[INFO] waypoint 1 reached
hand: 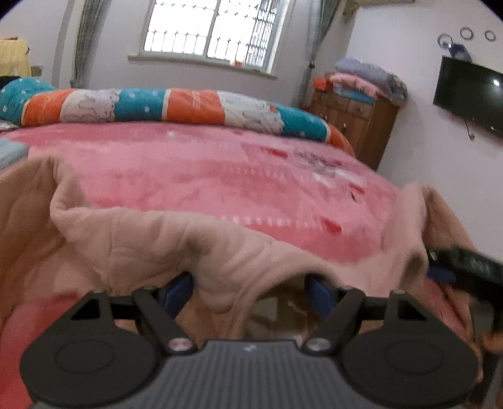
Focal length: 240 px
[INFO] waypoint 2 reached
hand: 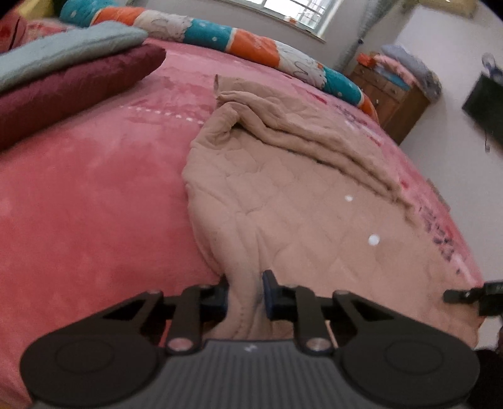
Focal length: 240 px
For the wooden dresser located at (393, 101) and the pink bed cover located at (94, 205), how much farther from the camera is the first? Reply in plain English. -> Around 1.26 metres deeper.
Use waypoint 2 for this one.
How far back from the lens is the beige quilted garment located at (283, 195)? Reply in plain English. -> I'd estimate 0.25 metres.
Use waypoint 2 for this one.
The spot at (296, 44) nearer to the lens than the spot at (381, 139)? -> no
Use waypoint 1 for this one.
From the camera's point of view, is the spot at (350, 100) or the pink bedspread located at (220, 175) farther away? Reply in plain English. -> The spot at (350, 100), I'd say.
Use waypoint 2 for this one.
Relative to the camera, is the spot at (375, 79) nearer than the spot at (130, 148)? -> no
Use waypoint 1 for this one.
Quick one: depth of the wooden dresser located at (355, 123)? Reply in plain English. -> I'd estimate 1.49 metres.
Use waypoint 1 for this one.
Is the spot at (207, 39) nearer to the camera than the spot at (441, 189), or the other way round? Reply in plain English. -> The spot at (441, 189) is closer to the camera.
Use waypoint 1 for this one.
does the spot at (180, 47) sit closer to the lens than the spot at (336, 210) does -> no
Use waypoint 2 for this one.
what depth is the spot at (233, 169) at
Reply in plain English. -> Its depth is about 0.25 metres.
